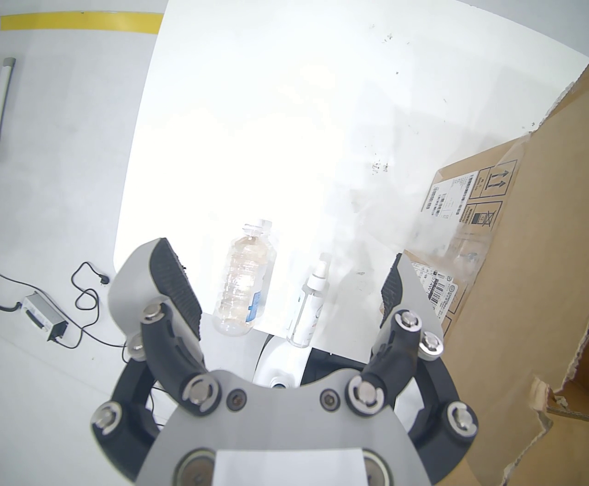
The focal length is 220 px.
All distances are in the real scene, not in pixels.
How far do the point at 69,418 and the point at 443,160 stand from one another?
2130mm

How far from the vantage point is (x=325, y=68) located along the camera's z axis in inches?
12.55

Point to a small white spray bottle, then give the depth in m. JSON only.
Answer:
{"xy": [310, 308], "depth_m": 0.332}

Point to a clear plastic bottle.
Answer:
(242, 286)

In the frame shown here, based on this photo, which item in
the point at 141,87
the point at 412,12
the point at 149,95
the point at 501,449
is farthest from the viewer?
the point at 141,87

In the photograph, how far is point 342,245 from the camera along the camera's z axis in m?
0.353

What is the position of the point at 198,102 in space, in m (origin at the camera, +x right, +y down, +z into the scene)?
(-0.144, -0.231, 0.346)

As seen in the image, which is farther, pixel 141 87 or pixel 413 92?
pixel 141 87

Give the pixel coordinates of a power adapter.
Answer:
(41, 317)

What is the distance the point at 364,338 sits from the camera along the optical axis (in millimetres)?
368

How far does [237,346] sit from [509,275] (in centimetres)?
108.8

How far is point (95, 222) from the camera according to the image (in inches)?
40.95

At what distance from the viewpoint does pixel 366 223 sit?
0.344m

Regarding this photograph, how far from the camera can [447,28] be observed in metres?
0.289

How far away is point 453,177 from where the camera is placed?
25.5cm

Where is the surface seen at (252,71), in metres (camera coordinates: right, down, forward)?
(-0.054, -0.270, 0.331)

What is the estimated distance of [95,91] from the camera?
0.987 metres

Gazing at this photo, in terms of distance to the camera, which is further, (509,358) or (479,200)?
(479,200)

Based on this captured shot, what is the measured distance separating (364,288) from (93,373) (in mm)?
1552

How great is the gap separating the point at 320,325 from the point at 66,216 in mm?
1390
